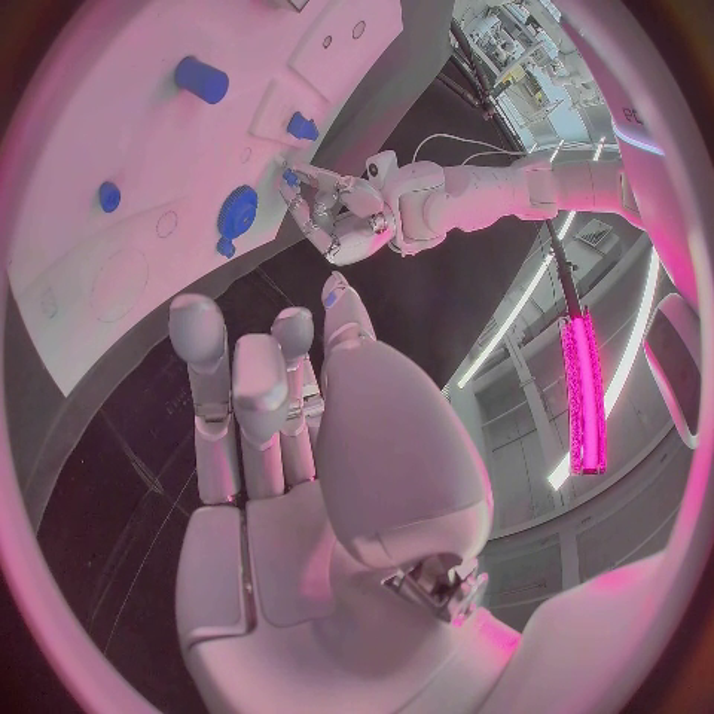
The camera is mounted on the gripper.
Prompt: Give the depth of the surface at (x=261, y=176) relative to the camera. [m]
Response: 0.208

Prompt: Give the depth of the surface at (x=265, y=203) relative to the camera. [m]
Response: 0.264

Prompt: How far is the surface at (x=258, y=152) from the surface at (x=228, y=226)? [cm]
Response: 7.9

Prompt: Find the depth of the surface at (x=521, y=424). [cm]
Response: 180.4

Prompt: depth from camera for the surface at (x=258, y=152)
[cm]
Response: 17.1

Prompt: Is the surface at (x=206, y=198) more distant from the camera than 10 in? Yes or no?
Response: No.

